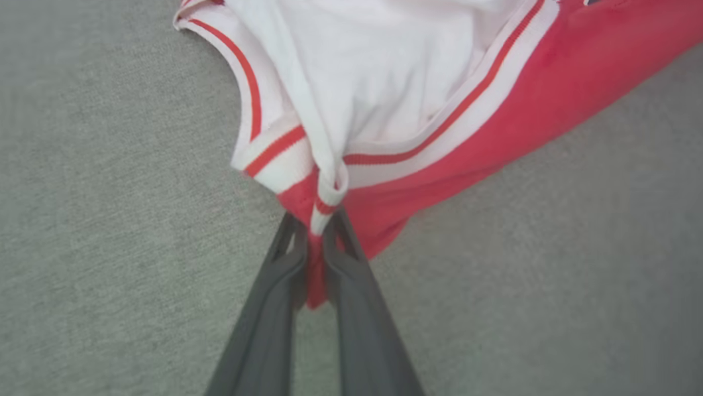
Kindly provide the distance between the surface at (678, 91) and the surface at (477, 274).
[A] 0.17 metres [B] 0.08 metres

A

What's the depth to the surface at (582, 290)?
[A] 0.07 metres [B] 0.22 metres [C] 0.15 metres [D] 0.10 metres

C

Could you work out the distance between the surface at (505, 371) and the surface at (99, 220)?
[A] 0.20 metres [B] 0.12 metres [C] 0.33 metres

A

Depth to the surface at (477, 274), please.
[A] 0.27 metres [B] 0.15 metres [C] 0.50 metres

B

